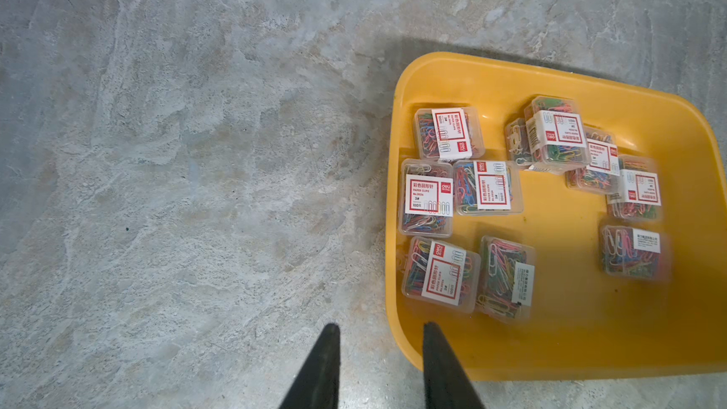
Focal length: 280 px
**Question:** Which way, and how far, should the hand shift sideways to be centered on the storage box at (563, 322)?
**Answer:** 0.196 m to the right

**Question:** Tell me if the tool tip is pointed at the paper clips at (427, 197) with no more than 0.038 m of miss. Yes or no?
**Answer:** no

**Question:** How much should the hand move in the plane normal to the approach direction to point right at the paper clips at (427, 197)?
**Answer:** 0.045 m to the right, then 0.055 m down

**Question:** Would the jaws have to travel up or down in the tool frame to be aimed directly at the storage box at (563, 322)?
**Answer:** down

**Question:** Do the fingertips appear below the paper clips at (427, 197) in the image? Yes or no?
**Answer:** yes

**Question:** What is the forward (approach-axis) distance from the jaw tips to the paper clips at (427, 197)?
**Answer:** around 0.172 m

